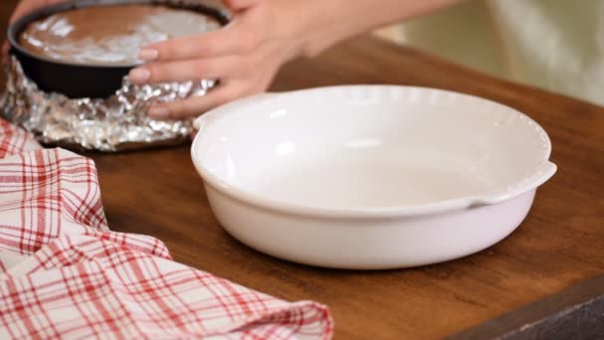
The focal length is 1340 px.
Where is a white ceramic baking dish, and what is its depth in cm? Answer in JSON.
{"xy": [371, 172], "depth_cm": 107.8}
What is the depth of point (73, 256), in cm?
90.4
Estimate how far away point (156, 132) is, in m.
1.158
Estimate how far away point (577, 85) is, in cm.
148.3
